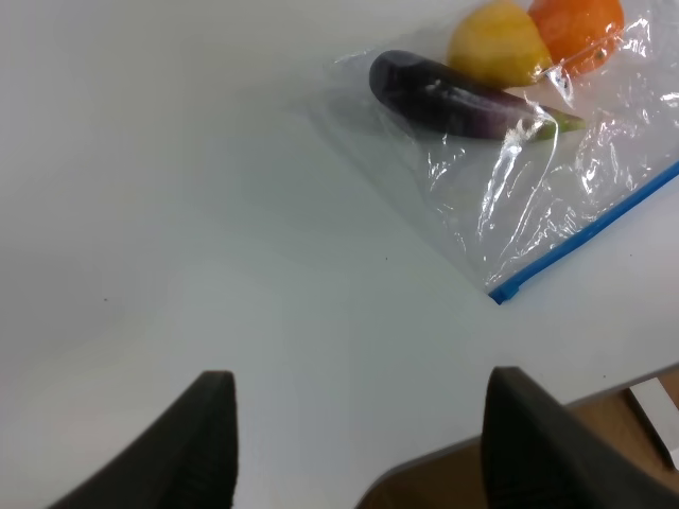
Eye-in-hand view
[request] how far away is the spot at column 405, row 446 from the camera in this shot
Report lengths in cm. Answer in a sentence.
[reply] The distance from the camera to the spot at column 405, row 446 is 37.6 centimetres.
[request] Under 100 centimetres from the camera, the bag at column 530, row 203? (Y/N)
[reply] Y
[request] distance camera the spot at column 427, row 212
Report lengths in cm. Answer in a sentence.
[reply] In this image, the depth of the spot at column 427, row 212 is roughly 48.0 centimetres.
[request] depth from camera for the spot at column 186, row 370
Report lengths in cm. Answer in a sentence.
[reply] The spot at column 186, row 370 appears at a camera distance of 39.6 centimetres.
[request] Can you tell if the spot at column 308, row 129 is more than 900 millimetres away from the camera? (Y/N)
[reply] N
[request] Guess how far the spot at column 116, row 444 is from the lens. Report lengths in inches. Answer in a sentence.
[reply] From the lens, the spot at column 116, row 444 is about 3.9 inches away.
